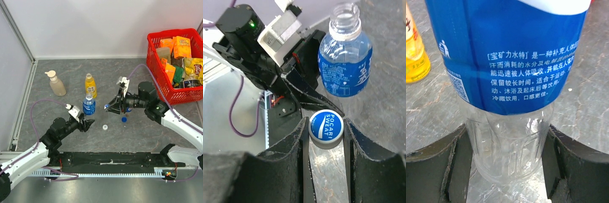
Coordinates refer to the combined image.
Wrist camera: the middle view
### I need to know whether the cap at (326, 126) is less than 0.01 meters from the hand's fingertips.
no

